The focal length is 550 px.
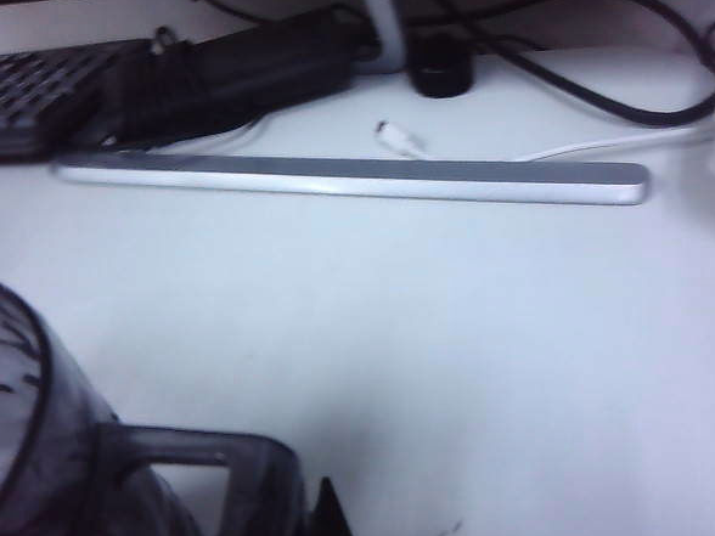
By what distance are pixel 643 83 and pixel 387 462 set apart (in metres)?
0.267

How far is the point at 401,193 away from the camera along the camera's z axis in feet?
0.875

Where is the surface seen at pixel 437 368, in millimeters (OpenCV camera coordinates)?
(27, 35, 189)

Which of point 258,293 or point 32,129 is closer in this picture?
point 258,293

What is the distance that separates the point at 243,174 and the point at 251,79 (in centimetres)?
7.2

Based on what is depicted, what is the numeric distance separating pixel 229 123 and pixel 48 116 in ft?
0.359

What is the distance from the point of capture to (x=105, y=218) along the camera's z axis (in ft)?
0.971

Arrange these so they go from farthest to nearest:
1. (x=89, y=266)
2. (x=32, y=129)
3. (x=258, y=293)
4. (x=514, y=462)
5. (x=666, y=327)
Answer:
(x=32, y=129)
(x=89, y=266)
(x=258, y=293)
(x=666, y=327)
(x=514, y=462)

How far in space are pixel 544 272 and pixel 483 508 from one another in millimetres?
98

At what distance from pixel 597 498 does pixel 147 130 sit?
288 mm

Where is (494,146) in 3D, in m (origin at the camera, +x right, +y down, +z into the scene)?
(0.071, -0.063, 0.287)

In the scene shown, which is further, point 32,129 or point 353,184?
point 32,129

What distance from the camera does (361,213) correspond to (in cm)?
26.5

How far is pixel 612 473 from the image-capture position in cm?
15.4

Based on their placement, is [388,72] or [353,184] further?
[388,72]

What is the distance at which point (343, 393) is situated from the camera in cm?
18.8

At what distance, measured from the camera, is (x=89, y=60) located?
391 millimetres

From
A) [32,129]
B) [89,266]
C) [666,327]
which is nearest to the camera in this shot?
[666,327]

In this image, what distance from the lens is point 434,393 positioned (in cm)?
18.2

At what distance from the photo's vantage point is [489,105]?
12.57 inches

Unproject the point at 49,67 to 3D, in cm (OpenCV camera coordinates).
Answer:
(-21.5, -14.0, 39.0)

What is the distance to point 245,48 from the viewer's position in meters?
0.338

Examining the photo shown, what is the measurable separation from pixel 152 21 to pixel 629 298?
416 millimetres
